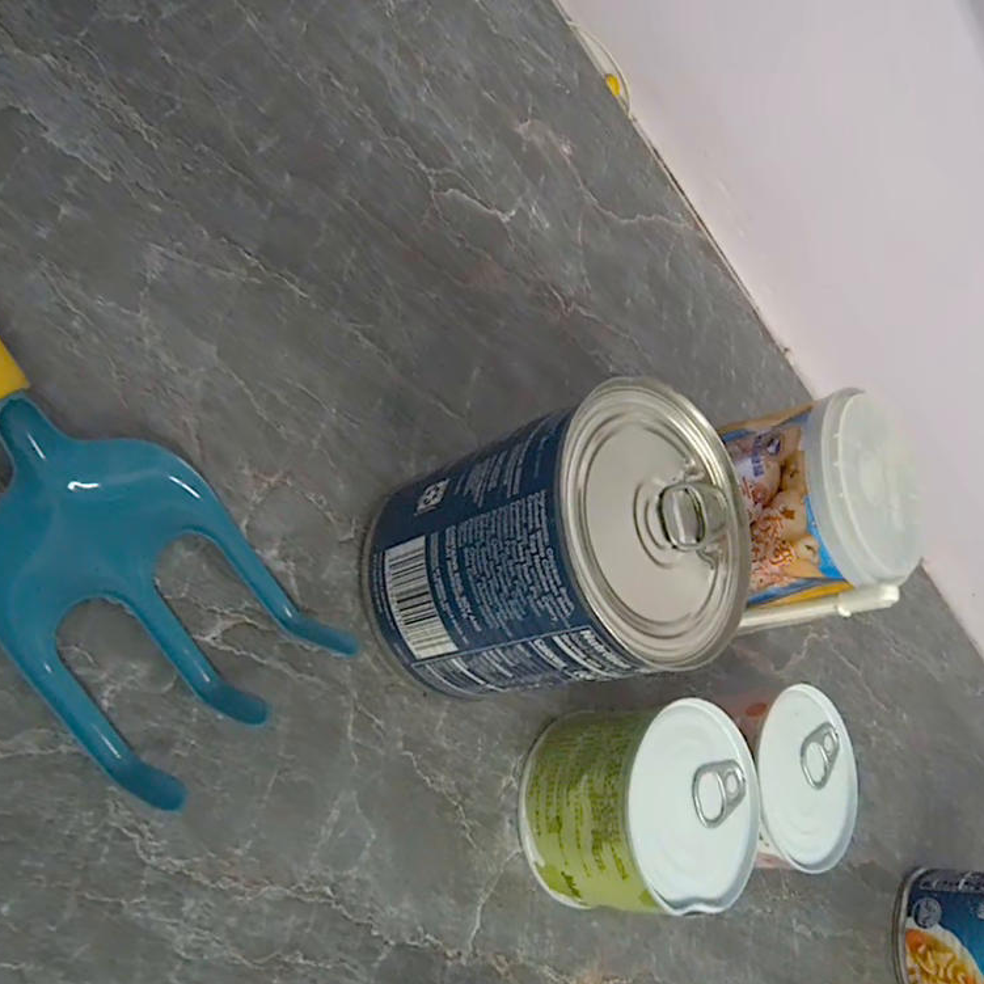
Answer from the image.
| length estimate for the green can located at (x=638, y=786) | 0.093 metres |
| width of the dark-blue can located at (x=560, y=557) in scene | 0.074 metres |
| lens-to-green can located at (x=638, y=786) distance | 0.312 metres |
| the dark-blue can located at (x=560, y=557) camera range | 0.243 metres |
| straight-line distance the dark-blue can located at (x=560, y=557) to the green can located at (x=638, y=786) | 0.105 metres |
